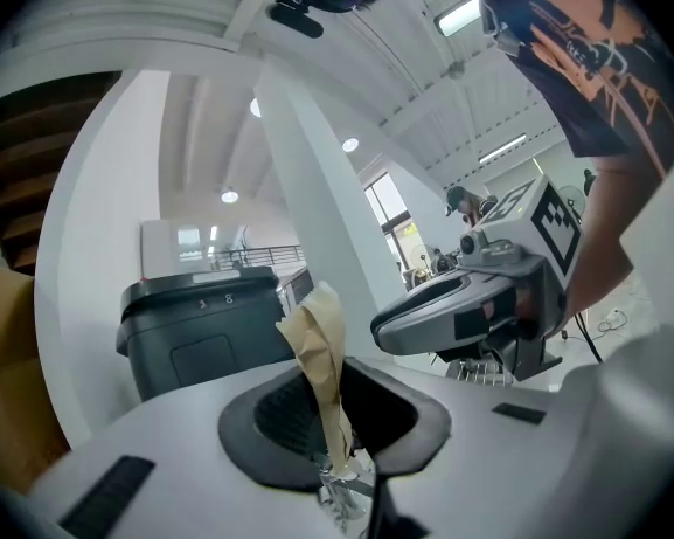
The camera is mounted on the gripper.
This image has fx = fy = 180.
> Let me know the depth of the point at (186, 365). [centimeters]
32.1 centimeters
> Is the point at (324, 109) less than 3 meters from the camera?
Yes
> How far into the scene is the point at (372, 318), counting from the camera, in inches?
19.0 inches
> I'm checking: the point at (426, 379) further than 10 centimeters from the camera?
No
